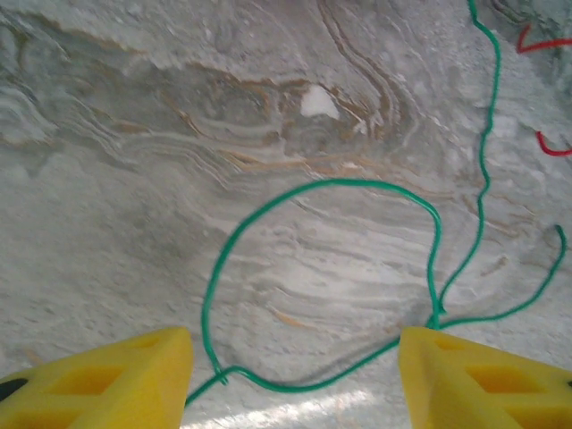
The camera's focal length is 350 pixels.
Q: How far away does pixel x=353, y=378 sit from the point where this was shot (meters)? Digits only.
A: 0.181
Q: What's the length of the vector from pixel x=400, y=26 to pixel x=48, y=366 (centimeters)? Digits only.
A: 22.8
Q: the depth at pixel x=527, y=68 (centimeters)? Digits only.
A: 24.0
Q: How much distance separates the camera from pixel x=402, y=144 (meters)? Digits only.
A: 0.201
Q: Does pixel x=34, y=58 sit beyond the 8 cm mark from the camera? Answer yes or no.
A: yes
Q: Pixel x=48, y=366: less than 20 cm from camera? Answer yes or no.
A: yes
